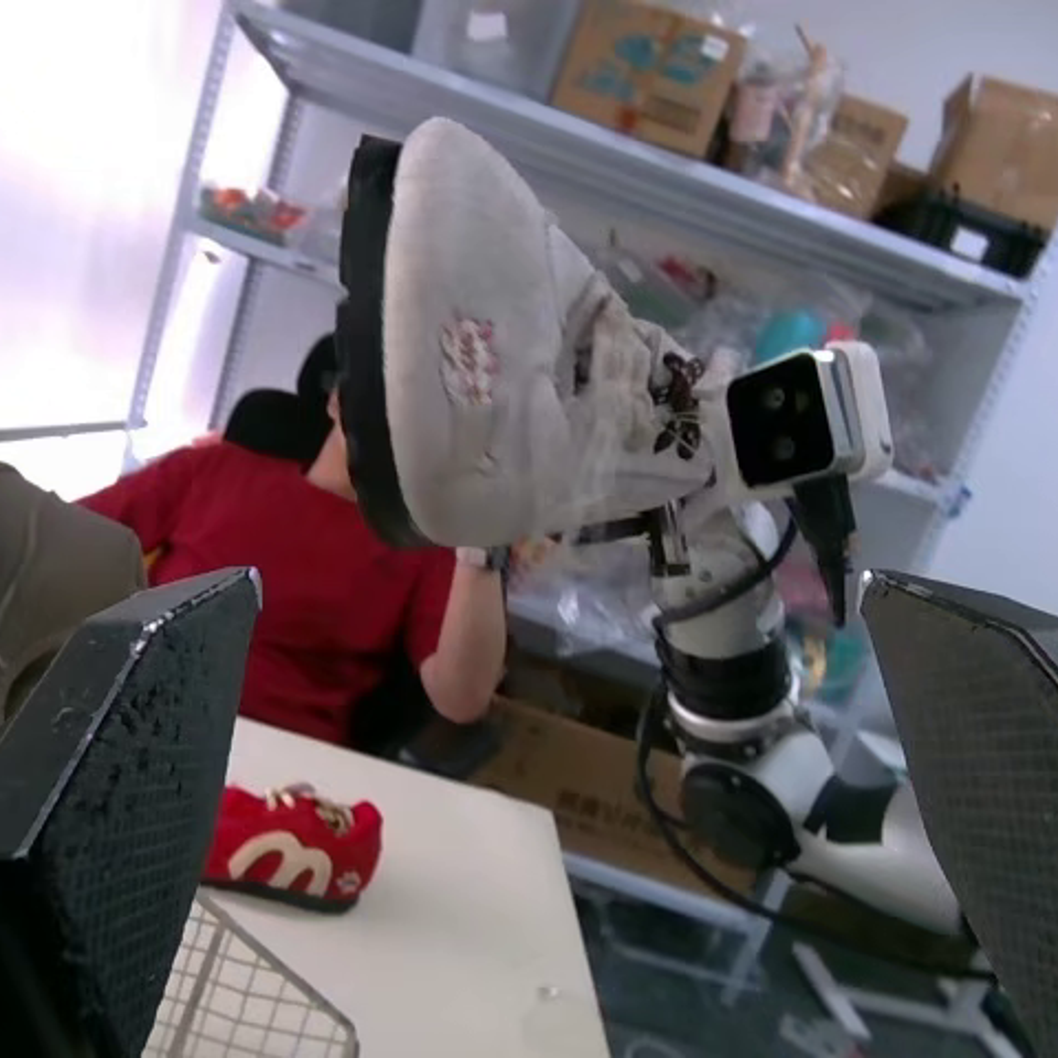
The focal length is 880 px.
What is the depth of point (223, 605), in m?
0.090
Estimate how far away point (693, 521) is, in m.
0.355
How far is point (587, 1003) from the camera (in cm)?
56.9
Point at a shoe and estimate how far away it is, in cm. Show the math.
Location: (289, 847)
Edge pixels: (282, 901), (309, 787)
Span in the image = √((309 − 282)² + (901 − 787)²) = 117 px
Actual span ≈ 7.2 cm
Depth = focal length × actual span ÷ span in the image = 880 × 7.2 ÷ 117 = 54.2 cm
